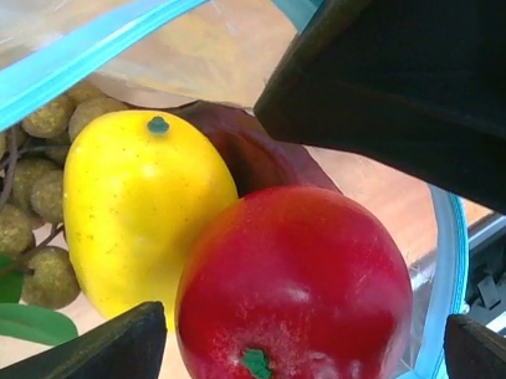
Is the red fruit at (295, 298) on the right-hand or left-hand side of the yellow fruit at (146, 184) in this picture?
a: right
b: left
a
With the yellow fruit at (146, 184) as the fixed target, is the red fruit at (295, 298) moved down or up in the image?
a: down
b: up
b
